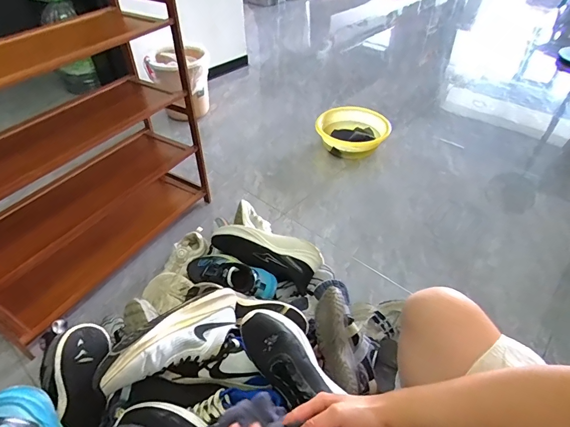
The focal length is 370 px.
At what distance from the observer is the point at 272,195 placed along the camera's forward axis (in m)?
1.299

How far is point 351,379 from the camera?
0.710 metres

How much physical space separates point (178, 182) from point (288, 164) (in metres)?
0.407

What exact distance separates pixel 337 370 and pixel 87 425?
73.4 cm

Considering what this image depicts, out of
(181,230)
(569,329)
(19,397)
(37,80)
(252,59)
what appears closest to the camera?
(19,397)

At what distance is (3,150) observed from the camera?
0.884 m

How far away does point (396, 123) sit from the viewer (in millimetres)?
1650

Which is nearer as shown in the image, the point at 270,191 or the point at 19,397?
the point at 19,397

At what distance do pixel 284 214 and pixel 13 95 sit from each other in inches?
52.27

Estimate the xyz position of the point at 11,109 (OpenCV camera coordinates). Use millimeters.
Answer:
(-1170, -446, 1593)

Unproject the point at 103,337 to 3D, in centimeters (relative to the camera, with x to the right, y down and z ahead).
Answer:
(-35.1, 23.9, 71.7)

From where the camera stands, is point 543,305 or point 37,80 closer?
point 543,305

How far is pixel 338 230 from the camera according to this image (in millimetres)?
1180

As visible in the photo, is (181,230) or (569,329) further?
(181,230)

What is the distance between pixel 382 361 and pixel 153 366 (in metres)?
0.481

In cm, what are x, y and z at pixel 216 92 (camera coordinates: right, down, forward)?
(-33.5, -59.8, 182.9)

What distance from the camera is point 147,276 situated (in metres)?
1.044

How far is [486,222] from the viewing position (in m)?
1.252

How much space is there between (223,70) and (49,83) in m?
0.859

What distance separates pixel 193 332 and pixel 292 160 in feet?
2.939

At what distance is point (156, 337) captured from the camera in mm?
619

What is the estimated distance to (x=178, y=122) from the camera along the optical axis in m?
1.610

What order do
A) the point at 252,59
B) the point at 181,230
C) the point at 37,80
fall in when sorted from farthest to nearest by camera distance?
the point at 252,59
the point at 37,80
the point at 181,230
